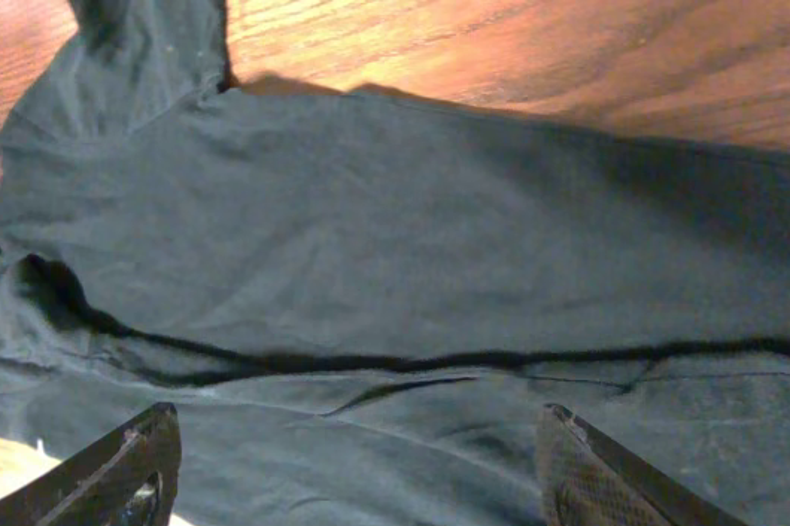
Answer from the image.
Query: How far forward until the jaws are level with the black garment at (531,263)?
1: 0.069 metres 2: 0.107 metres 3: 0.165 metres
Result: 2
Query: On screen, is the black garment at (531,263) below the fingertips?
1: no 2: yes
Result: 1
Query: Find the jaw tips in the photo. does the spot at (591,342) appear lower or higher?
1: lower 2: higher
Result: 2
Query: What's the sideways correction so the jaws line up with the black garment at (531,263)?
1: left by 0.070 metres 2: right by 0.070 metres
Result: 2
